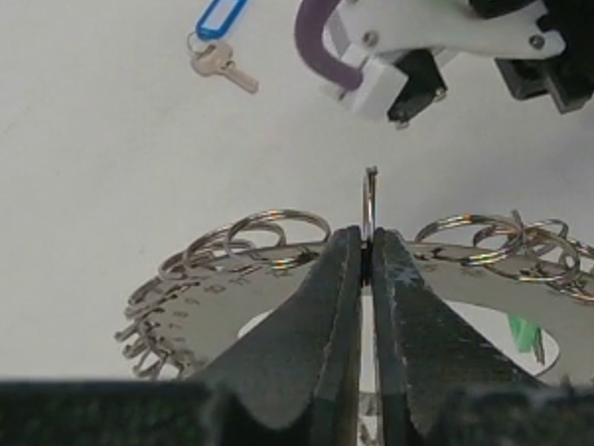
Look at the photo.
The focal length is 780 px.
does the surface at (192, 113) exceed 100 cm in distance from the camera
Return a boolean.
False
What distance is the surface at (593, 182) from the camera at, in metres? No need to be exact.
Approximately 0.38 m
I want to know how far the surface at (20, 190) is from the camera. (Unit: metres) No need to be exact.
Approximately 0.47 m
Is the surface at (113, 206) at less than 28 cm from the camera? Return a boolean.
False
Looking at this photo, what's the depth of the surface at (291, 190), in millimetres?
Approximately 422 mm
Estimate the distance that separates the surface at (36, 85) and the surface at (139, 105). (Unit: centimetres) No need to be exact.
Approximately 8 cm
